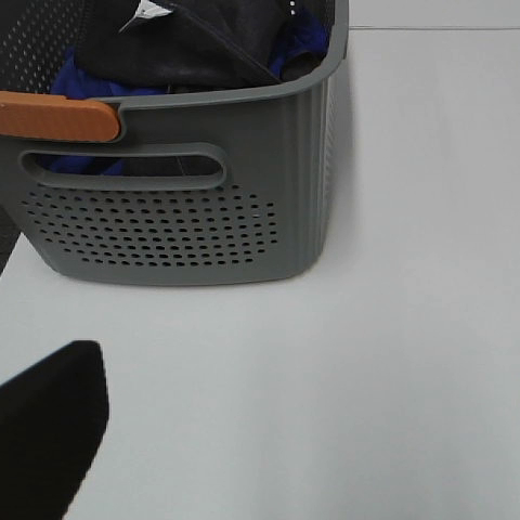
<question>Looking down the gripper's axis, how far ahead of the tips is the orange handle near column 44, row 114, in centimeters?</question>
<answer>Approx. 18.6 cm.</answer>
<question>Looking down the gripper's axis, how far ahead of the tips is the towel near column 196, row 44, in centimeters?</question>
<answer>Approx. 35.8 cm.</answer>
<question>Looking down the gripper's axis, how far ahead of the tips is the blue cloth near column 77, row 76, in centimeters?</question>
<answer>Approx. 38.6 cm.</answer>
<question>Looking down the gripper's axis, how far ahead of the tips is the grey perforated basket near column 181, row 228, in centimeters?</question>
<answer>Approx. 24.7 cm.</answer>
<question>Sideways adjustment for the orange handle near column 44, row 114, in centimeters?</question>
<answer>Close to 14.0 cm left.</answer>
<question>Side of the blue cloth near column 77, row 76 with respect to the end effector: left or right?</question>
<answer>The blue cloth near column 77, row 76? left.</answer>
